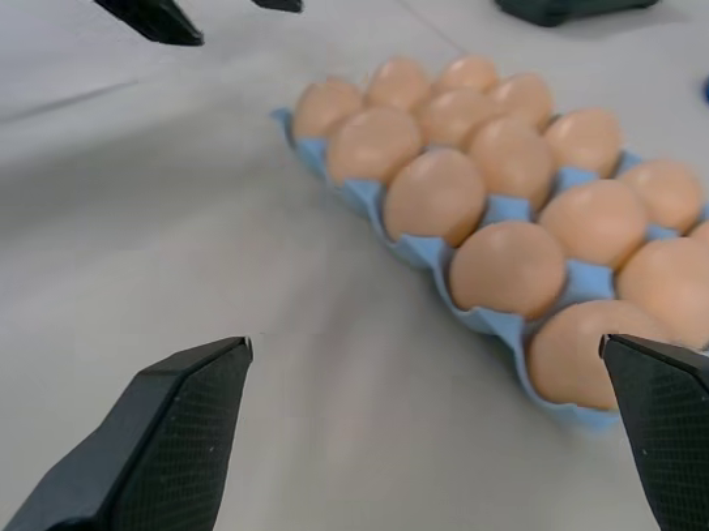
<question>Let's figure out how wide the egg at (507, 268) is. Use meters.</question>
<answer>0.043</answer>
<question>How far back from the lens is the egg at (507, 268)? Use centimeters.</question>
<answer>19.0</answer>
